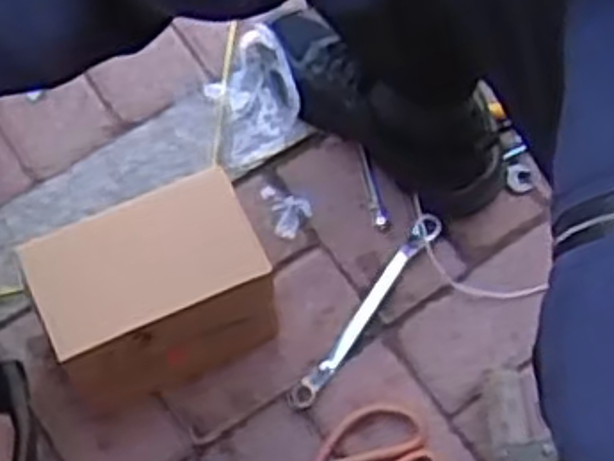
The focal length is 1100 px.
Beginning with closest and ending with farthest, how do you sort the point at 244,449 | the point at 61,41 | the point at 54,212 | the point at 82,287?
the point at 61,41, the point at 82,287, the point at 244,449, the point at 54,212

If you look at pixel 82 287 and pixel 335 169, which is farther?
pixel 335 169

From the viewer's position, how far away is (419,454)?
3.103 ft

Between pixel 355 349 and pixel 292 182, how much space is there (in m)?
0.18

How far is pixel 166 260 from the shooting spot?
847mm

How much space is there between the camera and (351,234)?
1.02 meters

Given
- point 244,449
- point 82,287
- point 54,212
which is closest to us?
point 82,287

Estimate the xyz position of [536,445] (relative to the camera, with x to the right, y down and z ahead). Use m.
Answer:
(0.191, 0.180, 0.909)

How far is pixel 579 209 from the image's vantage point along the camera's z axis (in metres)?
0.35

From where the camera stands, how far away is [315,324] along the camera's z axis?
999 mm

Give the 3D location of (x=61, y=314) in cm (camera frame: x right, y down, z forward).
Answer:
(-18.1, 6.2, 82.1)

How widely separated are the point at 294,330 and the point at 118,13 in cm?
64.6

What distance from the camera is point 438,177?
3.291 ft

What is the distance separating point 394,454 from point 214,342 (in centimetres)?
18.2

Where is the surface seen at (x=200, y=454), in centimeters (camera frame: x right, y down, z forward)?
(-9.2, 19.4, 95.3)

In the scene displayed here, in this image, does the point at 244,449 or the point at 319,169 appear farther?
the point at 319,169

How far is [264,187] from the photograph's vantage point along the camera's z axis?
3.459 ft

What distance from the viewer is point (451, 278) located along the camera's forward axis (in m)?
1.01

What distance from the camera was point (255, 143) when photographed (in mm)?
1047

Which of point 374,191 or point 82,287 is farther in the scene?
point 374,191

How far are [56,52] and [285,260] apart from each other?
0.66 m

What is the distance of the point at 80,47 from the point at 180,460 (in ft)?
2.05

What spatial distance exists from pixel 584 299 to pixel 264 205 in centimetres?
72.8
